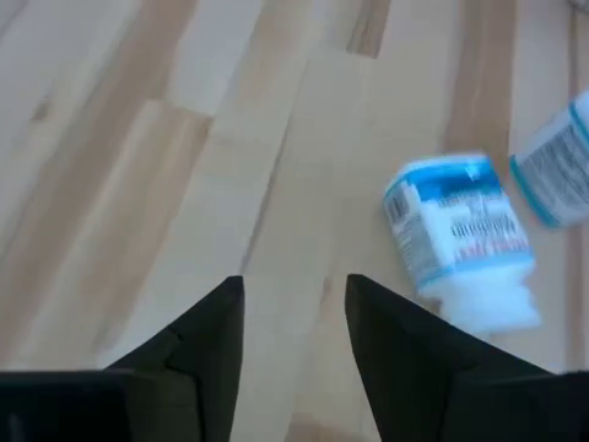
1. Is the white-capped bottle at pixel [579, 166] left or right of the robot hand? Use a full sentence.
To reach the white-capped bottle at pixel [579, 166], the hand has to go right.
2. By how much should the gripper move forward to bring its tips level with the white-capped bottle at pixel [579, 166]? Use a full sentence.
In the pointing direction, the distance still to close between the jaws and the white-capped bottle at pixel [579, 166] is 3.4 inches.
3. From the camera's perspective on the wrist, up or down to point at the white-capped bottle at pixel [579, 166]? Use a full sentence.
For the fingers to point right at the white-capped bottle at pixel [579, 166], the wrist-cam view says move up.
